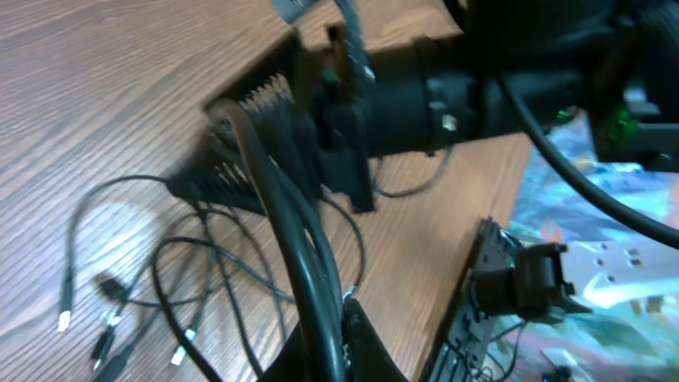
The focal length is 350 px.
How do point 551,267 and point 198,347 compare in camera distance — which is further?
point 551,267

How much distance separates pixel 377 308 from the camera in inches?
17.37

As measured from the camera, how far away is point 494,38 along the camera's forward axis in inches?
5.76

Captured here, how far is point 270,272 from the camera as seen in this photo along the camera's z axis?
386 mm

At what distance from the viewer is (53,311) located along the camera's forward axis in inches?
11.03

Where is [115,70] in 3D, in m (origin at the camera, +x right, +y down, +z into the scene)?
(-0.248, -0.133, 0.375)

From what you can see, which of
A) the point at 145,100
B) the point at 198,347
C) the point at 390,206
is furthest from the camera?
the point at 390,206

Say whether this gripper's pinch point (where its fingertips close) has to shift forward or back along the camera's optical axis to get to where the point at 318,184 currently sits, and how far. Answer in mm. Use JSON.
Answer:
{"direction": "forward", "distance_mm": 68}

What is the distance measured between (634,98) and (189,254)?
36.0cm

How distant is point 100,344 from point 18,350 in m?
0.051

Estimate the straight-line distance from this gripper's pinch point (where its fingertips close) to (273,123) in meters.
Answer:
0.085

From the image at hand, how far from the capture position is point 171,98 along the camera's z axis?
39.8cm

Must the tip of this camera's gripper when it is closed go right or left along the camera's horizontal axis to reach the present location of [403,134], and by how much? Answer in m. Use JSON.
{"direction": "right", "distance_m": 0.032}

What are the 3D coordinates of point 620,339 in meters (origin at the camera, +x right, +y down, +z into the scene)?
(0.975, 0.514, 1.190)

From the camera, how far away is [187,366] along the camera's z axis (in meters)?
0.314

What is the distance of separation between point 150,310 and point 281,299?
129 mm

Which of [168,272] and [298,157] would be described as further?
[168,272]

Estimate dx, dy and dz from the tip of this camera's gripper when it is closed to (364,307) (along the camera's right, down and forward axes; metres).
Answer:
(0.031, 0.111, 0.337)

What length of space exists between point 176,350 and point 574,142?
0.967m

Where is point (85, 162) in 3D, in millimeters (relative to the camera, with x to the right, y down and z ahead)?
(-246, -28, 329)

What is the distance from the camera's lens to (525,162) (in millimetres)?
774

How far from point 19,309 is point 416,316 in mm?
415

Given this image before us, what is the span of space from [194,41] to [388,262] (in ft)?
1.273

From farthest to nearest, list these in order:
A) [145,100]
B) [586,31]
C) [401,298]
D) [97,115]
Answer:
[401,298], [145,100], [97,115], [586,31]

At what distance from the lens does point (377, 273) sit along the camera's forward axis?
460mm

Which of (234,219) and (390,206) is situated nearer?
(234,219)

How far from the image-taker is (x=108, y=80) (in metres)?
0.368
